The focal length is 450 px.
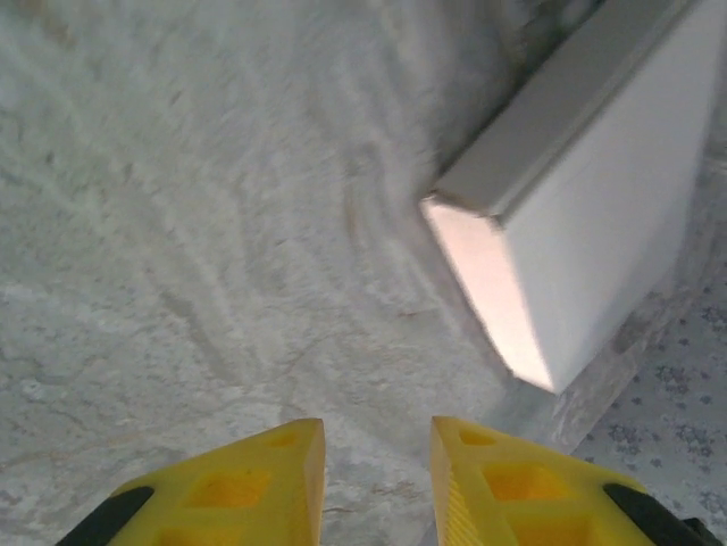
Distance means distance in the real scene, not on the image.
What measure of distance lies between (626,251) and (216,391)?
20.4cm

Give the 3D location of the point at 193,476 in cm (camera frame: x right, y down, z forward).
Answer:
(-2.7, 3.1, 6.7)

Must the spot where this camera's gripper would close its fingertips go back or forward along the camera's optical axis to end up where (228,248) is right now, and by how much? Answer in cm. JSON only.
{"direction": "forward", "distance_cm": 2.6}

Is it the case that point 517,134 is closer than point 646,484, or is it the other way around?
point 517,134

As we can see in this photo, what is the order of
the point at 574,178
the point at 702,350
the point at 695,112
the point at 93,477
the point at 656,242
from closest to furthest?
the point at 93,477
the point at 574,178
the point at 695,112
the point at 656,242
the point at 702,350

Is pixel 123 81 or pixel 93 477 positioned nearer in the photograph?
pixel 123 81

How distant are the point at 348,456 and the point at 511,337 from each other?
100mm

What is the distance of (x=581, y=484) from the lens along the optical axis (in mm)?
62

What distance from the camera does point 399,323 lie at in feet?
0.61

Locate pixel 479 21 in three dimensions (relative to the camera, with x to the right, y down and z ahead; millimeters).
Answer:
(33, -76, 133)

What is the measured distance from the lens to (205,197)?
10.8cm

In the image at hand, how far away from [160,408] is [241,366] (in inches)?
1.02

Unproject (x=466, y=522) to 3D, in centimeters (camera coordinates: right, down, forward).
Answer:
(1.3, 3.4, 6.0)

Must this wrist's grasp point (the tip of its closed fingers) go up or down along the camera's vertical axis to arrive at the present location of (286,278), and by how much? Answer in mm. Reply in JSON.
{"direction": "up", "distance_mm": 34}

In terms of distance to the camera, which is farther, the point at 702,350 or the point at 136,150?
the point at 702,350

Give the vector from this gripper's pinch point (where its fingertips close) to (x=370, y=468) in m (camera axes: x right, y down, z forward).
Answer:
(0.000, 0.070, 0.147)

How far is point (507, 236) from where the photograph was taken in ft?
0.46

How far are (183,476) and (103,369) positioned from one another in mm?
62

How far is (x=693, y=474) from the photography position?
23.67 inches

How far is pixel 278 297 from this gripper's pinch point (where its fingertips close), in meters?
0.06

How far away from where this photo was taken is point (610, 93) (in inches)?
5.56

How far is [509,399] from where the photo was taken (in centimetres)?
32.6

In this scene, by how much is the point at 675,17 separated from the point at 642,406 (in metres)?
0.67

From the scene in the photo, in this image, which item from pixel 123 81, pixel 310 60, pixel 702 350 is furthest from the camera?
pixel 702 350

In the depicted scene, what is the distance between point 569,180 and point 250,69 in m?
0.11

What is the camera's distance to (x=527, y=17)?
14.5 centimetres

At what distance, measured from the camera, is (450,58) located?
133 millimetres
